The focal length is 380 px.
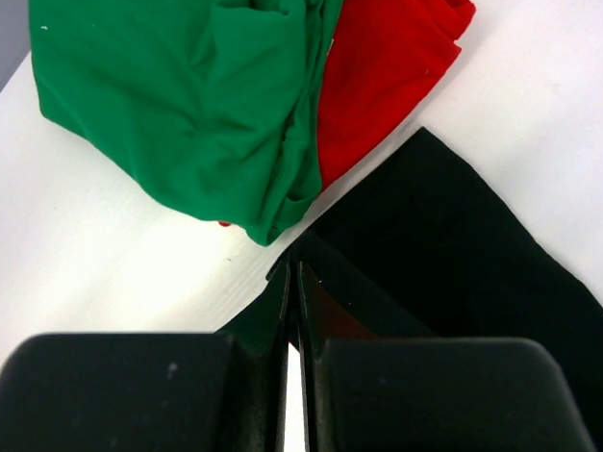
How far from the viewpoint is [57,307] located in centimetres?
31.7

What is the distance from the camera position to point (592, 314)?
260 millimetres

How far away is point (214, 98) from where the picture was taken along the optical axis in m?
0.22

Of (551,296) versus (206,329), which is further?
(206,329)

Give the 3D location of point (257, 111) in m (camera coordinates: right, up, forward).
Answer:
(-0.025, 0.065, 0.214)

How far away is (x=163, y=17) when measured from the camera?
213 millimetres

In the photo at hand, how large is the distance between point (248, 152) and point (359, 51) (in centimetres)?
9.0

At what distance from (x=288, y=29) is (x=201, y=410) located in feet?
0.59

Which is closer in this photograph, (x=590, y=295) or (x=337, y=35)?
(x=337, y=35)

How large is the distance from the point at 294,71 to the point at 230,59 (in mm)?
34

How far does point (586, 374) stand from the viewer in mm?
264

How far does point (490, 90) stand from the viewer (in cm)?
25.9

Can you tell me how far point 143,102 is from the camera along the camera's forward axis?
0.803 ft

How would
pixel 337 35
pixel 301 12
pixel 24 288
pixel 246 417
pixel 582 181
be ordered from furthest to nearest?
pixel 24 288
pixel 582 181
pixel 337 35
pixel 301 12
pixel 246 417

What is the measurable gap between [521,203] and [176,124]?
242mm

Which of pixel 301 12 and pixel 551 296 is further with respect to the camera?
pixel 551 296

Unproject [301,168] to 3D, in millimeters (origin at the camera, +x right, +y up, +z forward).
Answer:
(0, 37, 242)

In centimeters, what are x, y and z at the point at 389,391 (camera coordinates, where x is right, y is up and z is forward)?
(0.7, -1.4, 3.2)

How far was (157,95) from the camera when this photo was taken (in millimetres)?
246

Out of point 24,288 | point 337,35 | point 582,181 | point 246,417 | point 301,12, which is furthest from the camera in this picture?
point 24,288

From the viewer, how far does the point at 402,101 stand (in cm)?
24.1

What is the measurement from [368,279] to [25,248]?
11.28 inches

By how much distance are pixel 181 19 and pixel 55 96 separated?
125mm
